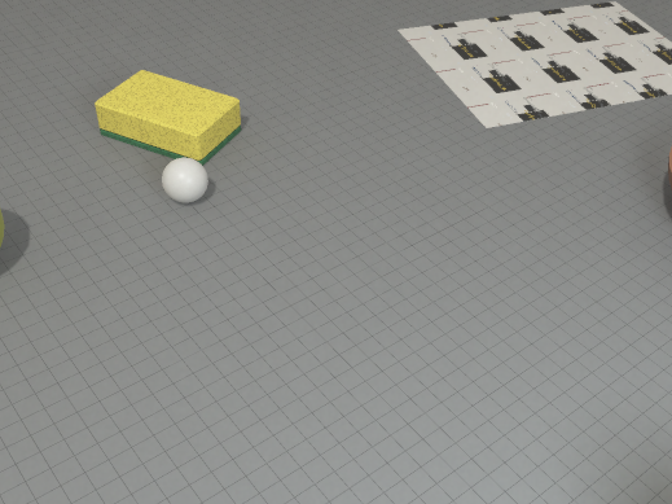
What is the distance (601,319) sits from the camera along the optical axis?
57.5 centimetres

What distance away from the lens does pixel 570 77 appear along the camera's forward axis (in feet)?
2.761

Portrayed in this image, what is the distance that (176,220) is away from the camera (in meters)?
0.646

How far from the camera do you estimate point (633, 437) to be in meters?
0.498

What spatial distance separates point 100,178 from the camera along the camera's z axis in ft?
2.246

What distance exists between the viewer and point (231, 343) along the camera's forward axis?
0.550 metres

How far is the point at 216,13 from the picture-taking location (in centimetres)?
92.0

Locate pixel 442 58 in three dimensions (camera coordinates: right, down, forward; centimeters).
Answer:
(11.3, -20.5, 86.1)

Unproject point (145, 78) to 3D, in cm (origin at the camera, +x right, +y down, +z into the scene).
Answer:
(-16.9, -15.5, 74.2)

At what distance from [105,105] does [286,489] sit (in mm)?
390

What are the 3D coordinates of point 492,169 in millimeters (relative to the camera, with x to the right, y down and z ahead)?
(138, -73, 712)

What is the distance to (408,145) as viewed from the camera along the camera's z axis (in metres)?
0.735

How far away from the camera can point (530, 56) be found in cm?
87.3
